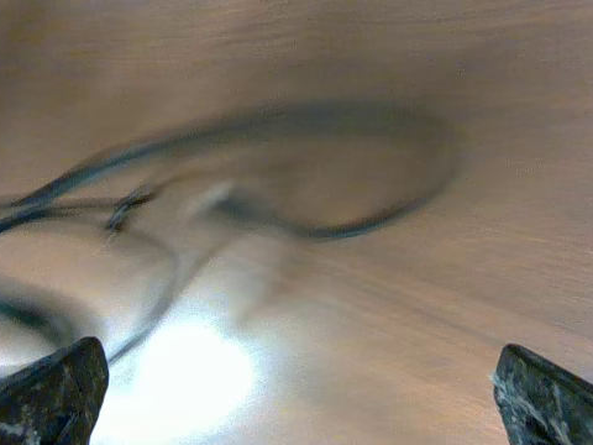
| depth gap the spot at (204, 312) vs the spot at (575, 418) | 24.8 centimeters |
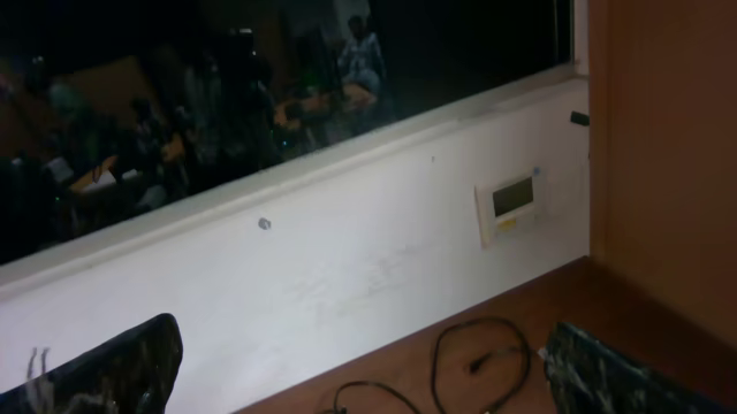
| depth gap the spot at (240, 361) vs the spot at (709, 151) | 14.1 centimeters |
